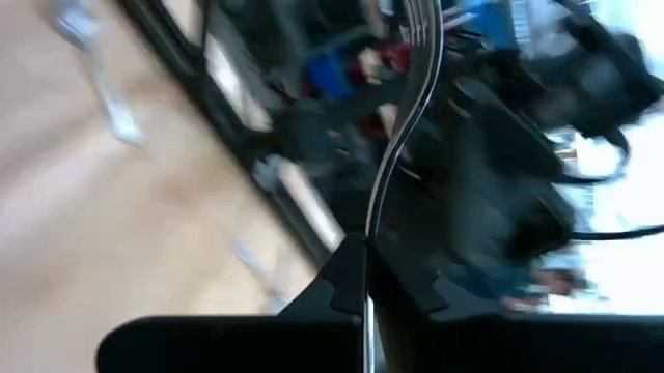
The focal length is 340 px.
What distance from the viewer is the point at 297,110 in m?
0.547

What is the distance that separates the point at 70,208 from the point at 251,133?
1.050ft

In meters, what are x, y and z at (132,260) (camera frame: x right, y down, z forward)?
(-0.227, 0.082, 0.375)

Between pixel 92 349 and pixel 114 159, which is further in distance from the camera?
pixel 114 159

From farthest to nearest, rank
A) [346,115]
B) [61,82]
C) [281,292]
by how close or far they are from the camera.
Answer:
[281,292]
[346,115]
[61,82]

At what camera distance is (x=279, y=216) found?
2.240 ft

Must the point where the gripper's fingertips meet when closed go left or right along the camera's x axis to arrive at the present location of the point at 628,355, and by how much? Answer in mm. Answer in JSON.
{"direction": "right", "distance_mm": 21}

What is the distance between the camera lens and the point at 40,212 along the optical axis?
0.308 metres

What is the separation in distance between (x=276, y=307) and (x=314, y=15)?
9.279ft

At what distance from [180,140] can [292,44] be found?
2.220 meters

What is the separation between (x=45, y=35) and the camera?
1.167 feet

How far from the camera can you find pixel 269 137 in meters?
0.592

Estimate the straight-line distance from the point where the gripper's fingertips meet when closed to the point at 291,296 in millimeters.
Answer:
578

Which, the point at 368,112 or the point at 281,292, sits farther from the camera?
the point at 281,292

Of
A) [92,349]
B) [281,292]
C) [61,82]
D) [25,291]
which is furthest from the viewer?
[281,292]

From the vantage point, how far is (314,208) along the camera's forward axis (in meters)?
0.841

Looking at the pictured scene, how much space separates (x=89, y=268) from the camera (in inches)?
13.11

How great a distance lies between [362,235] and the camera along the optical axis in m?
0.102

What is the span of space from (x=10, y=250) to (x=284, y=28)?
2.490 metres

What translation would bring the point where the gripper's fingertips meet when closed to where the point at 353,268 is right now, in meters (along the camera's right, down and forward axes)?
(-0.006, 0.000, -0.031)

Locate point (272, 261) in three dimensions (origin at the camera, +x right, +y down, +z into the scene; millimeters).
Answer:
(-113, 137, 622)

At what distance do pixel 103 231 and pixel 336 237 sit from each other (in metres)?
0.627

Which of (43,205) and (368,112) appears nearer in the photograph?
(43,205)

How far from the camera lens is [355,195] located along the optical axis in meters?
2.683

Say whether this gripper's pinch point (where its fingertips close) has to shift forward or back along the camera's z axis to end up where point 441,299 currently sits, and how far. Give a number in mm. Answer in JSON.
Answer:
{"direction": "back", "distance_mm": 46}

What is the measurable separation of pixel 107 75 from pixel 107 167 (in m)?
0.123

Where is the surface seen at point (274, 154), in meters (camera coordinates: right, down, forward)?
(-0.109, -0.062, 0.622)
